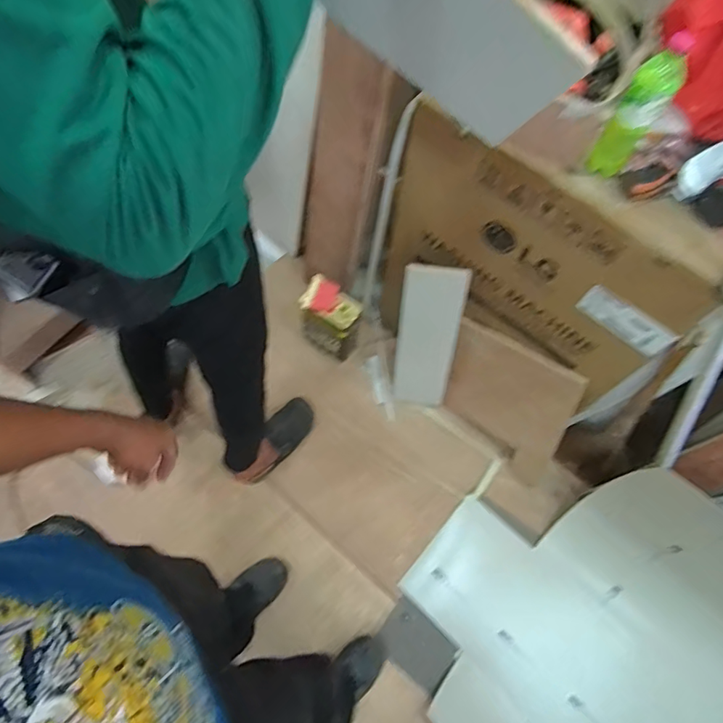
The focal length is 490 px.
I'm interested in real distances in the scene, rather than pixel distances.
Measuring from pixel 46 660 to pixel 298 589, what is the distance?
118.7cm

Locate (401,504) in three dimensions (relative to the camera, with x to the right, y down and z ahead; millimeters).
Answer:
(118, 420, 1446)

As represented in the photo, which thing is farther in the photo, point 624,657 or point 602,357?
point 624,657

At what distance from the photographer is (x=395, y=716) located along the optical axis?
1255mm

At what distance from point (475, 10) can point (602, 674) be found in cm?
148.5

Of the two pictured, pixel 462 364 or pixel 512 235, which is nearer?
pixel 512 235

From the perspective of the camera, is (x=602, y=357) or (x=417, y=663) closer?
(x=602, y=357)

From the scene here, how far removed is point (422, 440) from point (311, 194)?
82.9 centimetres

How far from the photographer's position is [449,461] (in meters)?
1.489

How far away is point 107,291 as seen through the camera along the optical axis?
579 millimetres

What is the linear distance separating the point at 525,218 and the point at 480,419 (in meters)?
0.695

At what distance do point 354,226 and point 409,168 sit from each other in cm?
29.4

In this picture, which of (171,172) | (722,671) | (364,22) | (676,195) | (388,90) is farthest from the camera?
(722,671)

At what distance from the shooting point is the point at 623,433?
1.343 metres

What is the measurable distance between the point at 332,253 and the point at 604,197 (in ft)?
2.818

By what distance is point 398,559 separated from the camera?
137.4 centimetres

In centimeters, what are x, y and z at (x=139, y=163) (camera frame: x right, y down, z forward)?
(-13.0, -11.6, 28.8)

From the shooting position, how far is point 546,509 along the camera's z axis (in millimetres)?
1426

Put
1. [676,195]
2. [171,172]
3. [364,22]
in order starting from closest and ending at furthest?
[171,172] → [364,22] → [676,195]

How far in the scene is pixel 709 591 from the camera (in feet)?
4.113

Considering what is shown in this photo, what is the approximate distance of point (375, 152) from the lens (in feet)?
3.776

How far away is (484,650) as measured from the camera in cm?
137.4

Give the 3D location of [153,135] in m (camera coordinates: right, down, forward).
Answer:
(-0.120, -0.131, 0.286)
